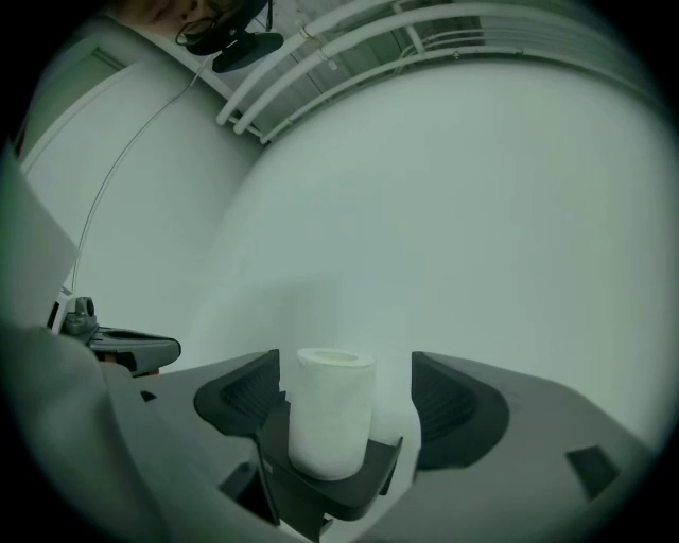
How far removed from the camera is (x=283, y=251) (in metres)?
0.324

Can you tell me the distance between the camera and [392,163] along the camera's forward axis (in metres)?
0.260

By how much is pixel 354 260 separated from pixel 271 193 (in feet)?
1.616

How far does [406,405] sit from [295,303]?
0.669 ft

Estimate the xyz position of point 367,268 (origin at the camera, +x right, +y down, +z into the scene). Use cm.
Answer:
(3.5, -0.1, 20.6)

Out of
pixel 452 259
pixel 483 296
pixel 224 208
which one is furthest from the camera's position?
pixel 224 208

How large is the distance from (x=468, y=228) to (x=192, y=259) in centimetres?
133.8

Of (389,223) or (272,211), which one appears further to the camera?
(272,211)

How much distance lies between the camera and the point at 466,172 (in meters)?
0.176

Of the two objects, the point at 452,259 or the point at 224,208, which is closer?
the point at 452,259

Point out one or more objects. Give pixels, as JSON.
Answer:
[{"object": "white toilet paper roll", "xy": [331, 415]}, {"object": "black angular wall holder", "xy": [324, 491]}]

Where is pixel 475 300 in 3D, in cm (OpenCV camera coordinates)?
(13.1, 3.0, 12.8)

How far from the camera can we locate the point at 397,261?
188 millimetres

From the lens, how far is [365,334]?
175mm

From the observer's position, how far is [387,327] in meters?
0.165

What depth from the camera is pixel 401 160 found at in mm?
251

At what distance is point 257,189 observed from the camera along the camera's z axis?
27.01 inches

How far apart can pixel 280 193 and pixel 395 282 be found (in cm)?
47.3
